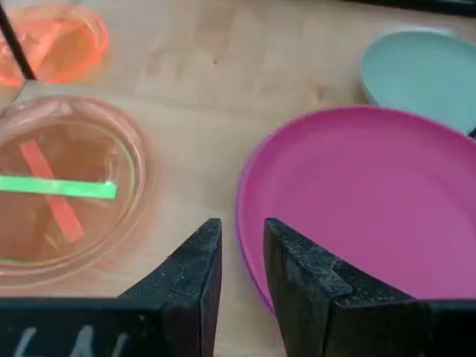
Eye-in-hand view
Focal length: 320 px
Input: fingertips to the magenta plate at (391, 218), forward component along the gripper's axis only?
Output: 107 mm
Input: Report the distance the translucent pink-red plate at (34, 193) lies ahead of the fingertips along the gripper's heading.
Output: 116 mm
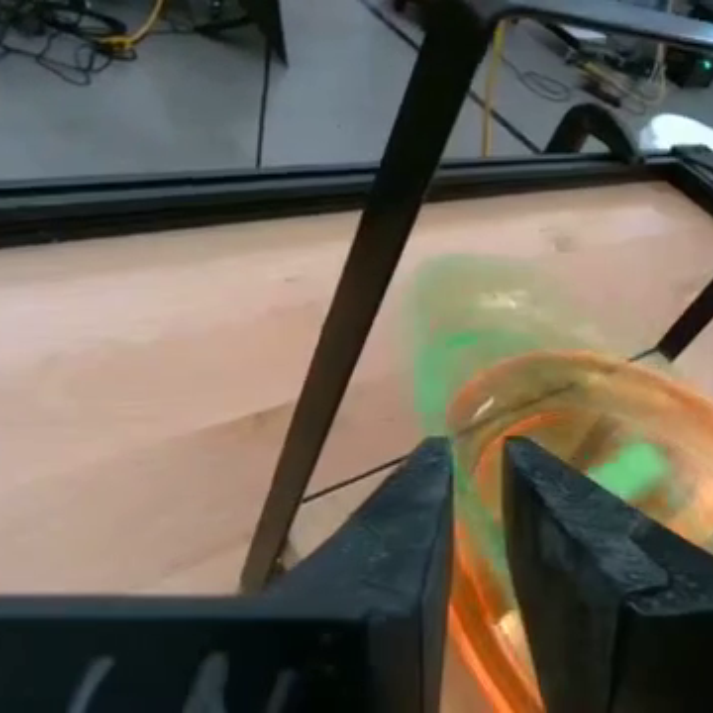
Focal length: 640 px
Input: fingertips to the green plate at (498, 331), forward component along the gripper's axis only?
Output: 225 mm
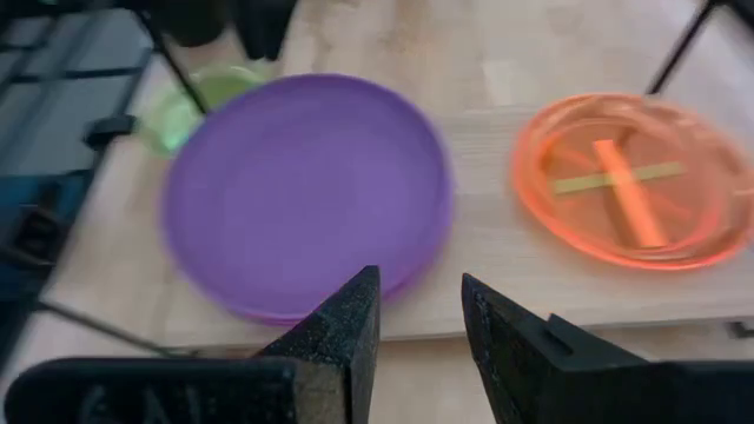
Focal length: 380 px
Input: fingertips to the purple plate at (305, 187), forward component along the gripper's axis only?
Output: 171 mm
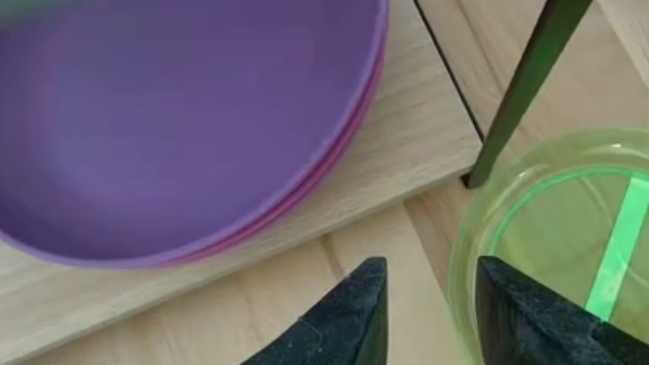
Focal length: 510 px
Input: fingertips to the purple plate at (152, 100), forward component along the gripper's axis only?
Output: 134 mm
